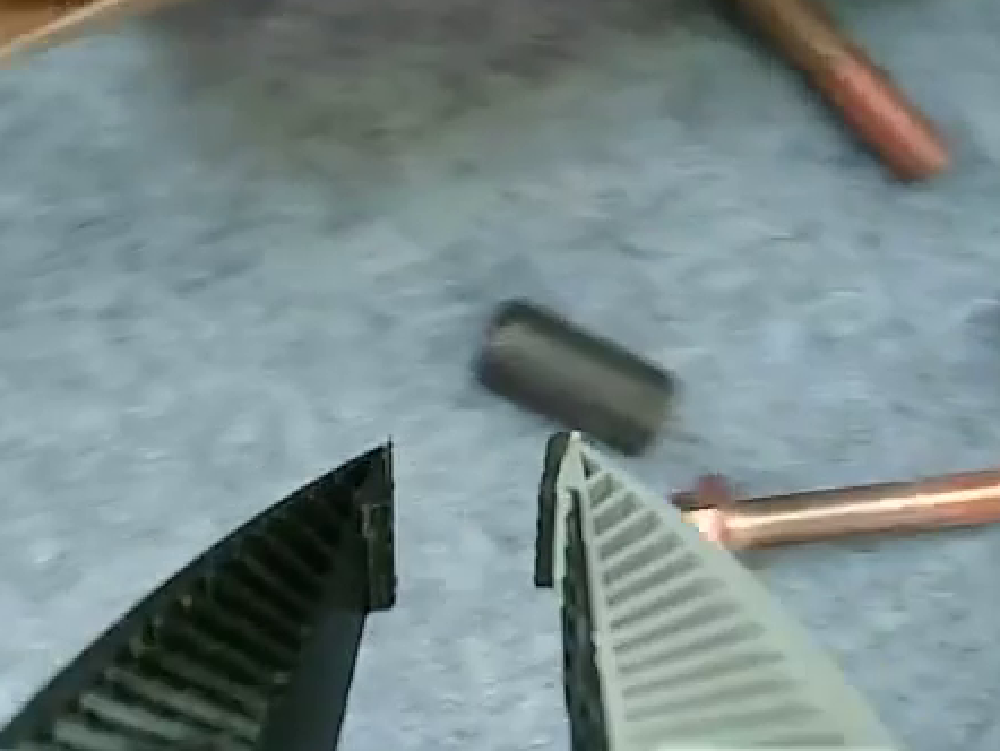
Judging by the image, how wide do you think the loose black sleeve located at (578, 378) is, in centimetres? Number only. 1.6
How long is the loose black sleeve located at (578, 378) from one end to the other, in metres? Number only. 0.034
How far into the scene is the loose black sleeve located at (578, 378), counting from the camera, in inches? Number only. 6.9
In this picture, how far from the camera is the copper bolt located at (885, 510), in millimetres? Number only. 188
